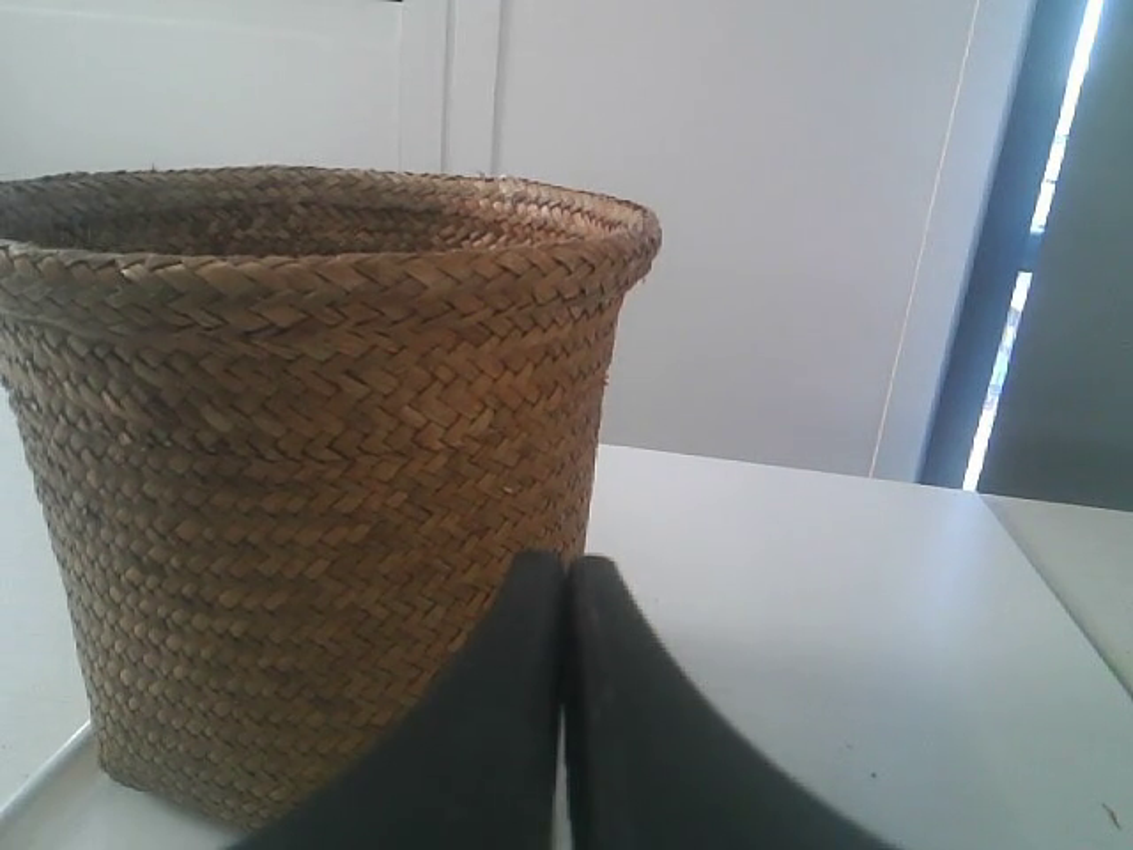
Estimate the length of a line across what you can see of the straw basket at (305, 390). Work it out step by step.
Real size ≈ 19.6 cm
Edges: (39, 497), (588, 497)
Apparent size = 588 - 39 = 549 px
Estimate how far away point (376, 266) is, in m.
0.235
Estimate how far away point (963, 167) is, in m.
0.775
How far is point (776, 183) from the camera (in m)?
0.802
